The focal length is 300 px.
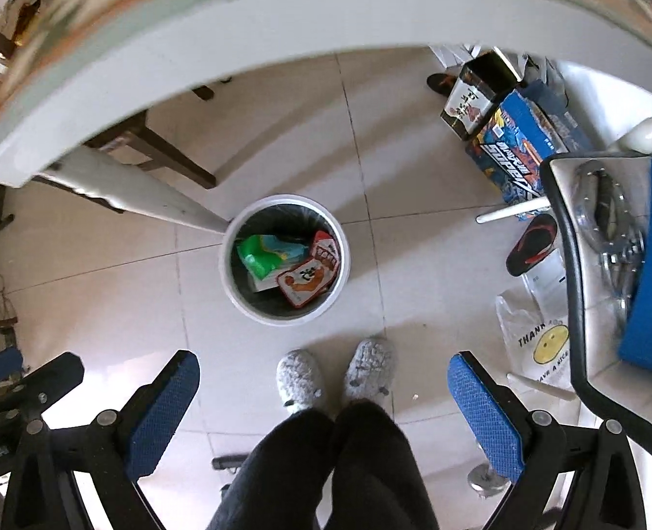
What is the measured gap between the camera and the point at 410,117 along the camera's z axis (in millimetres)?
831

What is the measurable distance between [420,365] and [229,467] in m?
0.689

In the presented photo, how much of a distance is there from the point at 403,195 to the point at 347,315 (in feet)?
1.219

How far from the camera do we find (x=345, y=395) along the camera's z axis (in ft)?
2.384

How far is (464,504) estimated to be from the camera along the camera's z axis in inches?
28.37

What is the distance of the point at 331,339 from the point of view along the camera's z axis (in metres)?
0.806

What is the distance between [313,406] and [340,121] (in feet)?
2.682

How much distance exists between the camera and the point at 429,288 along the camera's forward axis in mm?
793

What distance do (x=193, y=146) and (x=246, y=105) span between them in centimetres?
22.5

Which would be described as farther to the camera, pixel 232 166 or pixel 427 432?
pixel 232 166

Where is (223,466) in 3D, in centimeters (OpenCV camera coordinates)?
(-33.4, 65.6, 77.5)

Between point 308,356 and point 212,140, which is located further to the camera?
point 212,140

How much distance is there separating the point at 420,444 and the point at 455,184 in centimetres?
78.8

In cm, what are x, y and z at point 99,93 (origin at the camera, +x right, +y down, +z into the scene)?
(-16.7, -12.9, 14.7)

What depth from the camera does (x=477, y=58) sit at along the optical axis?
552mm

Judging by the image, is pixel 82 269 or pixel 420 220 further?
pixel 82 269

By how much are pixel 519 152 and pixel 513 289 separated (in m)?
0.401

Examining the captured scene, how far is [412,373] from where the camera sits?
780mm

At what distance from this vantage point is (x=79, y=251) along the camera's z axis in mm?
913

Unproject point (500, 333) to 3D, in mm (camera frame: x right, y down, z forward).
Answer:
(515, 201, 764)

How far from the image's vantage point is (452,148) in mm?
813
